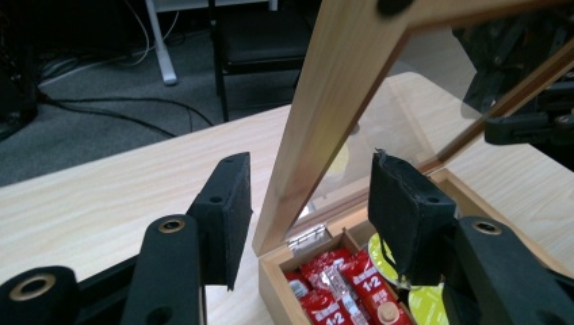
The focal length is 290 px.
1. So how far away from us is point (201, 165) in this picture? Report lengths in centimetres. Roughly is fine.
40 cm.
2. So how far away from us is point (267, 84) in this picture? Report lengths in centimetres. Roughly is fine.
169 cm.
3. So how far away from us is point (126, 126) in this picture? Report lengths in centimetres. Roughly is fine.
138 cm.
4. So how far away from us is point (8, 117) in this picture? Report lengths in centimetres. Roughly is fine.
132 cm.
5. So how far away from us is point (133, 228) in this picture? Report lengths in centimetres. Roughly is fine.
33 cm.
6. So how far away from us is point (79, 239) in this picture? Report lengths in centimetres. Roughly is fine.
32 cm.
